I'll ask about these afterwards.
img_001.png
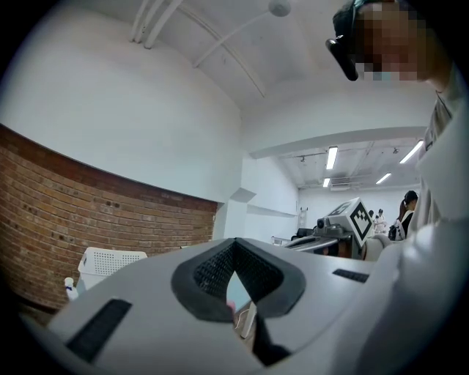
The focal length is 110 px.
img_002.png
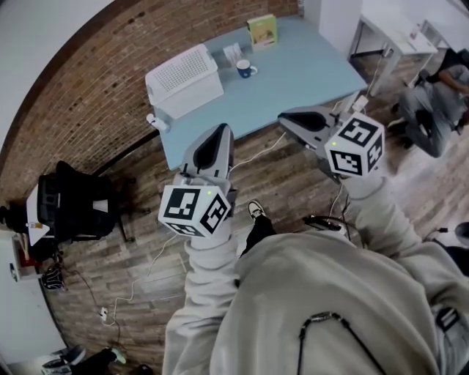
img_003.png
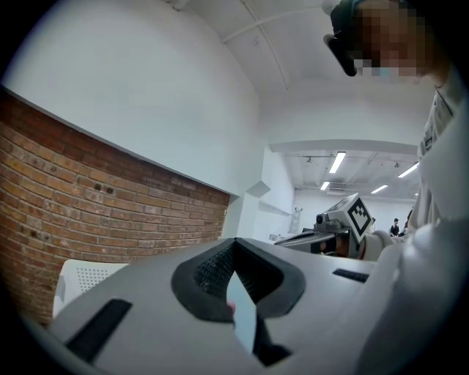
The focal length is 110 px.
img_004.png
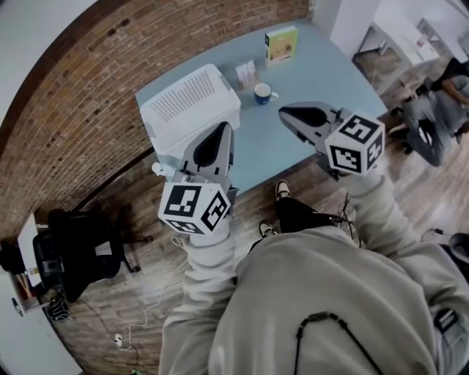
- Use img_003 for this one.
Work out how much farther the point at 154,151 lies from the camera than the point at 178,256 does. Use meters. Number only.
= 0.44
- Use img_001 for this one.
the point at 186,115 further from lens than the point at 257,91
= No.
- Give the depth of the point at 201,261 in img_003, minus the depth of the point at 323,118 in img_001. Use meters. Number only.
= -0.87
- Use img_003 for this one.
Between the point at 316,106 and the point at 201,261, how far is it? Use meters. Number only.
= 1.84
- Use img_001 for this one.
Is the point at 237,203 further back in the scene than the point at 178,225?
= Yes.
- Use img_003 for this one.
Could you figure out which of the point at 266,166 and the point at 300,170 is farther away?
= point at 300,170
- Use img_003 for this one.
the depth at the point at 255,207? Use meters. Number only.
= 1.42
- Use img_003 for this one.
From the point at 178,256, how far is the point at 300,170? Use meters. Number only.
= 4.75
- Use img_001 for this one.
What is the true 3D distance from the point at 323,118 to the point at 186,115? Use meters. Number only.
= 1.51
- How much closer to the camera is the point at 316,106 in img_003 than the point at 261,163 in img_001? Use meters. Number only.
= 1.24
